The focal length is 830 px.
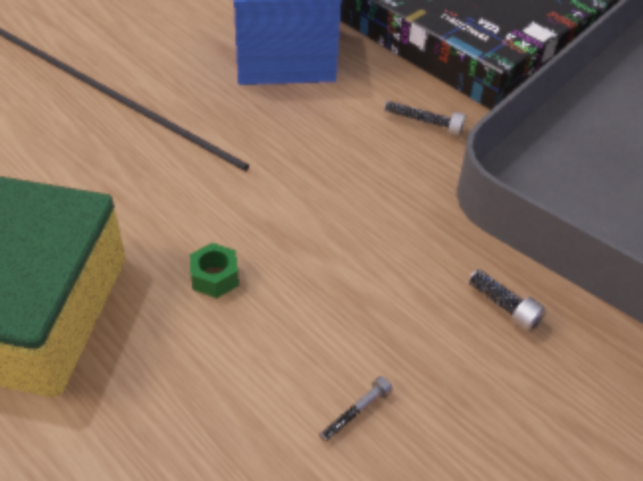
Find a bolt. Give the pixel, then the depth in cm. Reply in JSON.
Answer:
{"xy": [376, 390], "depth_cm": 30.1}

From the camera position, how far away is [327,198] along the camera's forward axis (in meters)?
0.375

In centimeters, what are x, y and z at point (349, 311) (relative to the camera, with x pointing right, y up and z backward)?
(1.1, -2.9, -33.2)

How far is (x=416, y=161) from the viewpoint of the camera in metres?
0.393

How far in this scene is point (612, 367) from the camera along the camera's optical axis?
0.319m

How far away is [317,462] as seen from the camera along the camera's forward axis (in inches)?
11.30

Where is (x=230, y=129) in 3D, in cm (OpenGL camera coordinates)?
(-4.5, 5.4, -40.5)

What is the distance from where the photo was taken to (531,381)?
313mm

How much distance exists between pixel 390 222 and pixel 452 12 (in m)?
0.134

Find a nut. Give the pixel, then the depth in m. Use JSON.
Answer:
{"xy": [214, 280], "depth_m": 0.327}

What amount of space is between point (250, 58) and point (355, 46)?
0.223ft

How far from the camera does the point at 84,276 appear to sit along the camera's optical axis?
11.88 inches

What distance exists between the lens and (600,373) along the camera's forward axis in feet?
1.038

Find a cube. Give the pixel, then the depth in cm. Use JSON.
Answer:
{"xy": [285, 12], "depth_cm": 39.8}

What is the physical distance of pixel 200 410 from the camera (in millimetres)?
299
